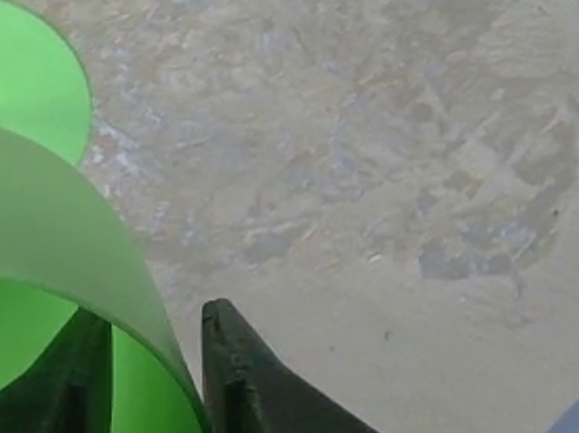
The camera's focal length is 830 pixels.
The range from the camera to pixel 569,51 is 30.5 centimeters.
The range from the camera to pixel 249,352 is 11.5 centimeters.
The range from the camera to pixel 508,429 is 38.6 centimeters.
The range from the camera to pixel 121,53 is 25.5 centimeters.
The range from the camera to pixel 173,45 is 25.9 centimeters.
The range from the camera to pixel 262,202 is 29.5 centimeters.
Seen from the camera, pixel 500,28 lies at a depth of 29.2 centimeters.
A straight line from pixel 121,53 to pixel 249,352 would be 16.4 centimeters long.
